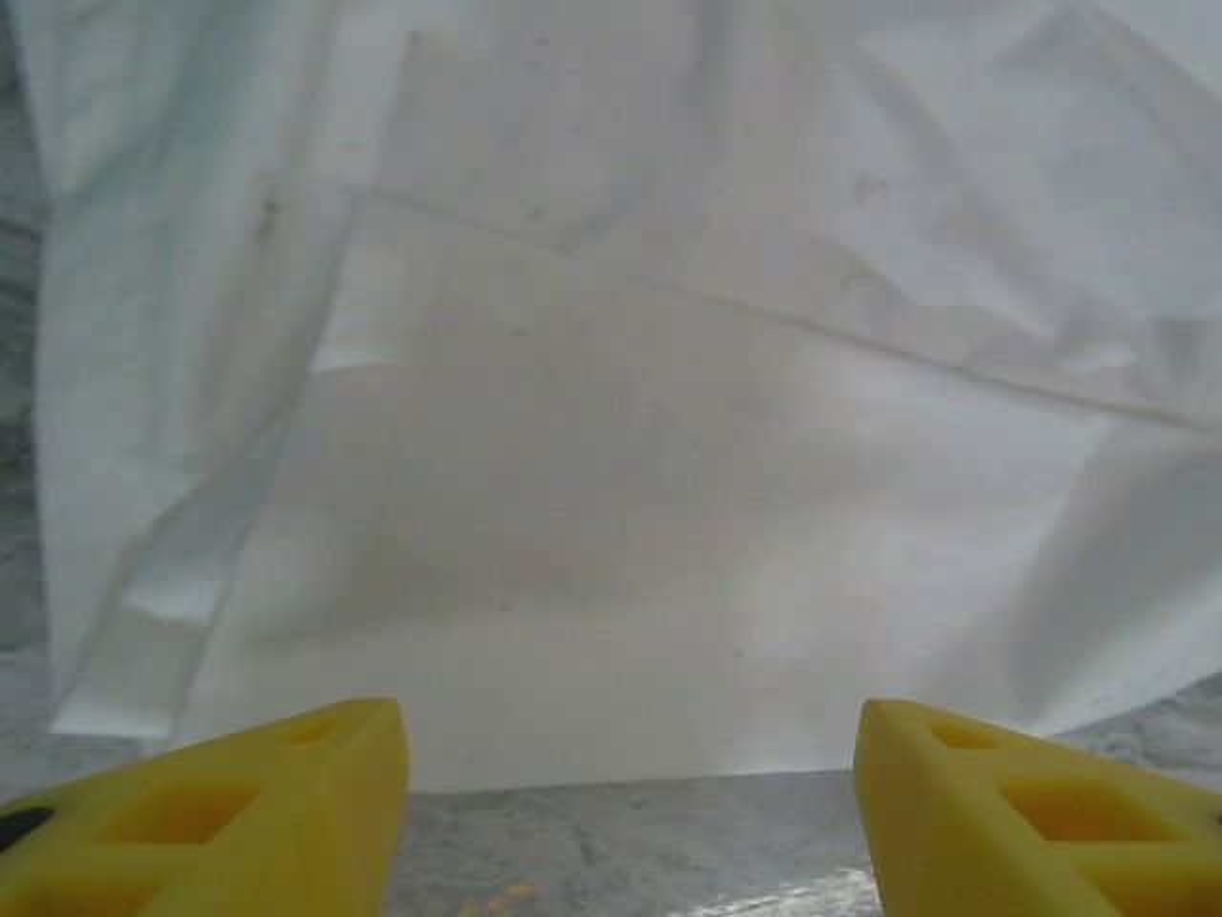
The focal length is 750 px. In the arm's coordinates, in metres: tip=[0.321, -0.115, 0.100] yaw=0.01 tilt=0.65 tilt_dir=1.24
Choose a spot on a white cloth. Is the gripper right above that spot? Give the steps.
White cloth: at (757, 381)
Going straight down, the gripper lands at: (540, 668)
Gap right in the picture ≈ 0.056 m
Gap up in the picture ≈ 0.071 m
Picture right, in the arm's axes = (cos(yaw), sin(yaw)) = (cos(0.01), sin(0.01)) = (1.000, 0.010)
Picture up, in the arm's axes = (-sin(yaw), cos(yaw)) = (-0.010, 1.000)
Move = gap right · picture right + gap up · picture up = 0.056 · (1.000, 0.010) + 0.071 · (-0.010, 1.000) = (0.055, 0.072) m
Goal = tip + move = (0.321, -0.115) + (0.055, 0.072) = (0.376, -0.043) m
Length of the move = √(0.055² + 0.072²) = 0.091 m
Lined up (within 0.02 m)? 0.091 ≥ 0.02, so no
